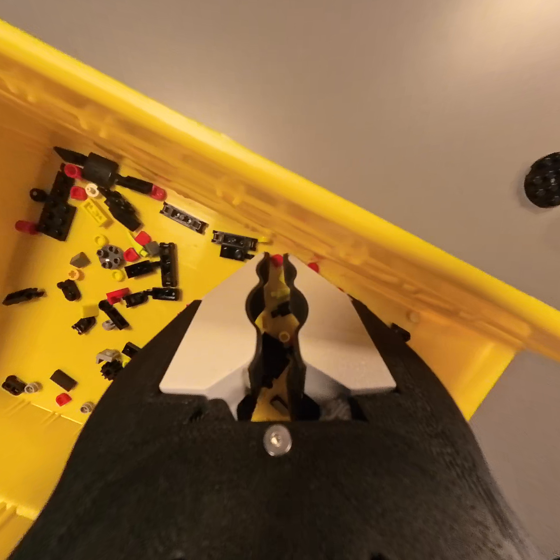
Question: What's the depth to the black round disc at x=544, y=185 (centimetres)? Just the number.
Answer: 14.6

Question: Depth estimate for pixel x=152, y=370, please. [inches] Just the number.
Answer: 2.7

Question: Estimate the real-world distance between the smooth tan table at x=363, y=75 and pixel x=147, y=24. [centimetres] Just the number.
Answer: 12.9

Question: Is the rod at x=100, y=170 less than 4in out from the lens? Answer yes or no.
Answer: No

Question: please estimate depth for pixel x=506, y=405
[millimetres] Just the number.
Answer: 173

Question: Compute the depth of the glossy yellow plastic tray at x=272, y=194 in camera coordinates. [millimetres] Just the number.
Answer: 57

